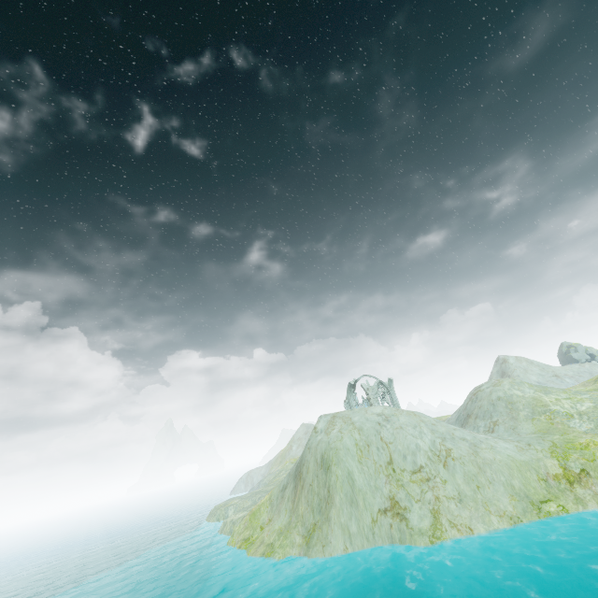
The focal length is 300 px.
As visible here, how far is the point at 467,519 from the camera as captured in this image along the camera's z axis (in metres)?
18.1

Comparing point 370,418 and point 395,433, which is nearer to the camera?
point 395,433

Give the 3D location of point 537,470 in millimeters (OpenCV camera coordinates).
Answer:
(15308, 10994, 19172)

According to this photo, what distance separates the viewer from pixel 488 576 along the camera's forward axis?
15047 mm

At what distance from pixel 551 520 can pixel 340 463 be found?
12514mm

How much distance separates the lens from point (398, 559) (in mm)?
18266

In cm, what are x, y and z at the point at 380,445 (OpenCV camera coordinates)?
(640, 1145, 2341)

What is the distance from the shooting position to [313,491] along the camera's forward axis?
76.9 ft

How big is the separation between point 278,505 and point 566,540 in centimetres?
2086

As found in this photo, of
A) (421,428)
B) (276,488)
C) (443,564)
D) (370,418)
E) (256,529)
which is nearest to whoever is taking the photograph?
(443,564)

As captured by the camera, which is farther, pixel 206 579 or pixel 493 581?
pixel 206 579

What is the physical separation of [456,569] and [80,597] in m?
40.9

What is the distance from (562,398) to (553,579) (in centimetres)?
1517

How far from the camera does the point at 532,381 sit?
2402 inches

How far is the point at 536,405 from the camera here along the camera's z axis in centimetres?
2488

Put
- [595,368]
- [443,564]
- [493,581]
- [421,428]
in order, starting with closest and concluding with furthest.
[493,581]
[443,564]
[421,428]
[595,368]

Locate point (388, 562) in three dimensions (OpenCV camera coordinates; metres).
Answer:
(5.54, 16.32, 18.55)

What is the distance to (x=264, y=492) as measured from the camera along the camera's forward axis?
44.4m

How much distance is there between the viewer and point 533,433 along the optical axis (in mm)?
23062

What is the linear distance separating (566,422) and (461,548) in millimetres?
13209

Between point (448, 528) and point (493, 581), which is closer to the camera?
point (493, 581)

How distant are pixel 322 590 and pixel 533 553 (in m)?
11.8

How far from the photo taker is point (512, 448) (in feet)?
68.6
